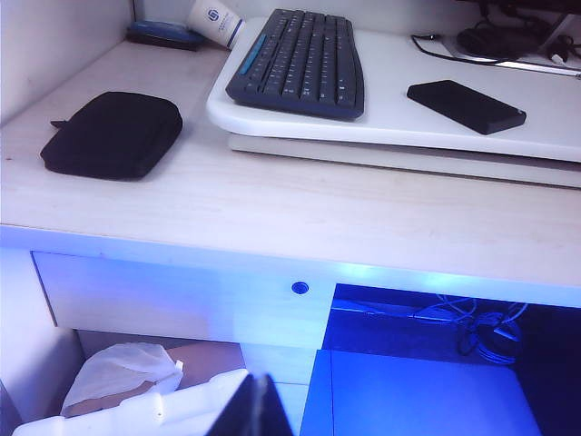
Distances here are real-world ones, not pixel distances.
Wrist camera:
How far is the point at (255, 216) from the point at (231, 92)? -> approx 5.4 in
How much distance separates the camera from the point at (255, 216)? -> Looks like 14.9 in.
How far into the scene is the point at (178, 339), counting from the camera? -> 25.5 in, roughly.
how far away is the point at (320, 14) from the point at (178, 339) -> It comes to 24.2 in.
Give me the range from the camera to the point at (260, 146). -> Around 17.5 in.
